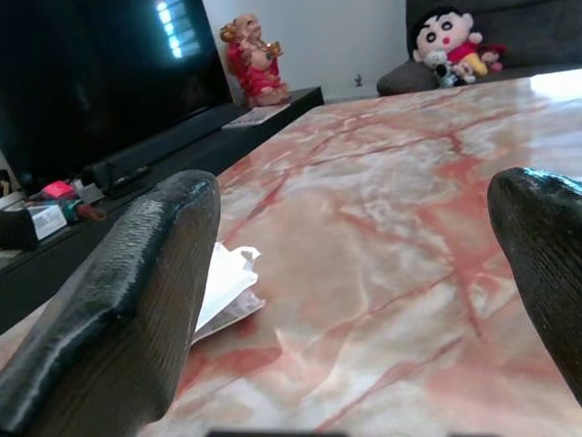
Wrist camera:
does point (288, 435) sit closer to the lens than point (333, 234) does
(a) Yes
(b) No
a
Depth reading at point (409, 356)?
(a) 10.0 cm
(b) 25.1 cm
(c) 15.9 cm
b
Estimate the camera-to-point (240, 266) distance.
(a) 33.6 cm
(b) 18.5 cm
a
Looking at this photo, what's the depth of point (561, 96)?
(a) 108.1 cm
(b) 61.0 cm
b
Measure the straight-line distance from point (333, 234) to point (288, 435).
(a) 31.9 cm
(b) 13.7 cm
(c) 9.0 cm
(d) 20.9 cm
d
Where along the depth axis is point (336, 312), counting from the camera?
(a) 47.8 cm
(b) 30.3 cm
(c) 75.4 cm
b
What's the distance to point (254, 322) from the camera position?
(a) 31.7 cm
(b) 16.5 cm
a
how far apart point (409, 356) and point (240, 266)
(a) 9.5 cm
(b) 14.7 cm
b
